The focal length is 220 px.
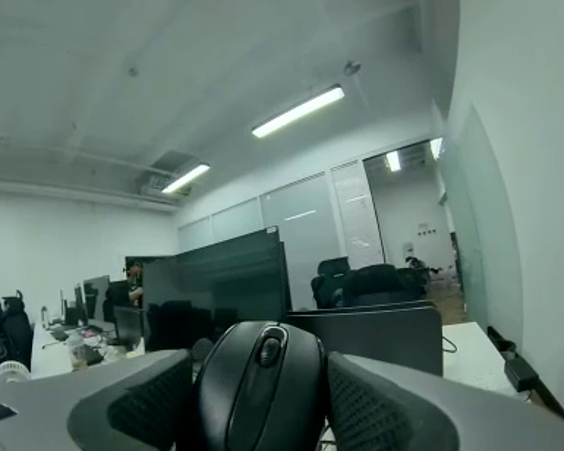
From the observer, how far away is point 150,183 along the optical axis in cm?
448.1

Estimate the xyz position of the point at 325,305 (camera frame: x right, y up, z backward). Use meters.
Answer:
(0.483, -0.851, -2.290)

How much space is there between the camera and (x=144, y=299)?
75.7cm

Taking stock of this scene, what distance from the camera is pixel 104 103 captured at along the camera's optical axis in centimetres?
261.8

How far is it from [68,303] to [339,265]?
13.303ft

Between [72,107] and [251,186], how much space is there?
11.000ft

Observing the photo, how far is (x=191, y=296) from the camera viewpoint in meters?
0.624

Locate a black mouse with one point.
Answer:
(251, 431)

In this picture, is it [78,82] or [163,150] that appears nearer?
[78,82]

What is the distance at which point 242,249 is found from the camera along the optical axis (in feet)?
1.814

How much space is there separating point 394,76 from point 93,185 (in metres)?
6.160

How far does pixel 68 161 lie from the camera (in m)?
3.302

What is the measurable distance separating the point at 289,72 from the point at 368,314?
12.299ft

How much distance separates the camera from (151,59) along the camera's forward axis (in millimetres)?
2277

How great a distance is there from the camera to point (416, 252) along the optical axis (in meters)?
3.320

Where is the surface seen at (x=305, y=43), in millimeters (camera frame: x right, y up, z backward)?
(353, 2406, -2529)

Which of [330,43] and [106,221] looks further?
[106,221]

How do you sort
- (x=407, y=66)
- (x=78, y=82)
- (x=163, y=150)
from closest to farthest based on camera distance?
(x=78, y=82) < (x=407, y=66) < (x=163, y=150)
